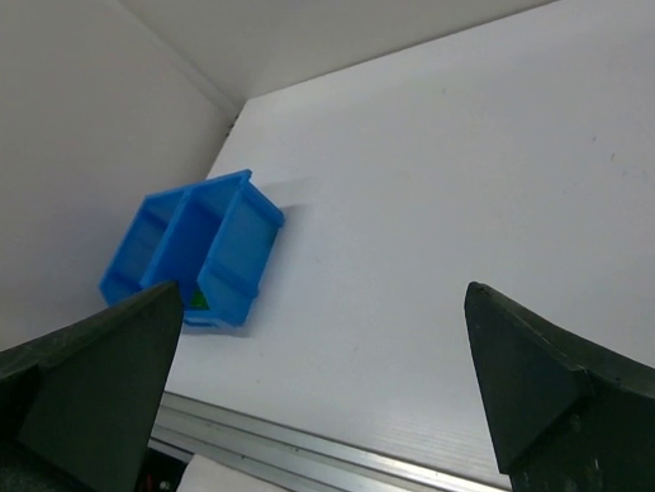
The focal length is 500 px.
dist the surface at x=98, y=411 to the surface at x=331, y=397 - 21.2 in
the surface at x=451, y=481 to the surface at x=205, y=162 straight line - 36.6 in
distance camera to the surface at x=205, y=162 - 47.2 in
the surface at x=202, y=479 or the surface at x=98, y=411 farther away - the surface at x=202, y=479
depth to the surface at x=451, y=481 - 19.0 in
